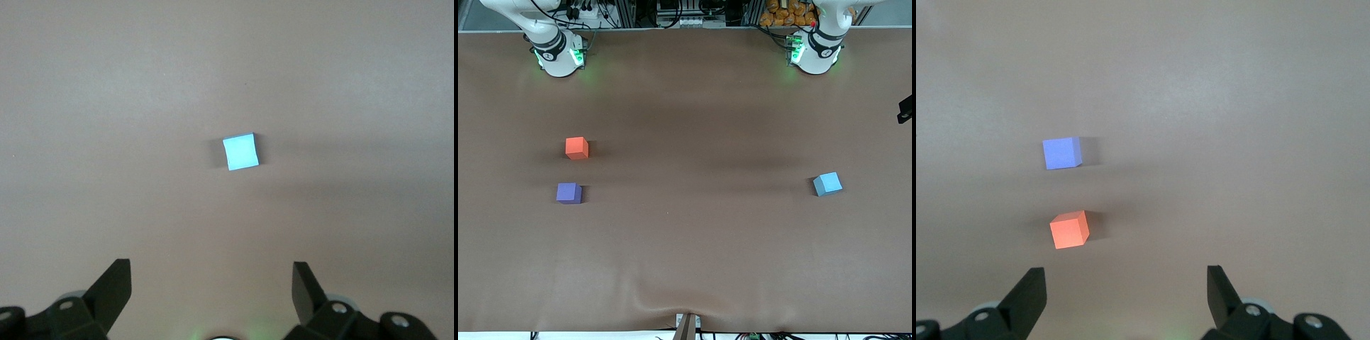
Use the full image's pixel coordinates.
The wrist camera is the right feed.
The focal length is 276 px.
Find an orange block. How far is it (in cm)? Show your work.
Location: (1069, 228)
Edge pixels: (1051, 233), (1088, 226)
Apparent size = √((1088 − 1051)² + (233 − 226)²) = 38 px
Real size ≈ 8.2 cm
Depth = focal length × real size / apparent size = 276 × 8.2 / 38 = 59.6 cm
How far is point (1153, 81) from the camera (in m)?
0.584
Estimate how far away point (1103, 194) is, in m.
0.631
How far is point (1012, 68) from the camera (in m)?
0.585
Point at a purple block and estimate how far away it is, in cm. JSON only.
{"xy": [1060, 152], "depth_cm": 55.0}
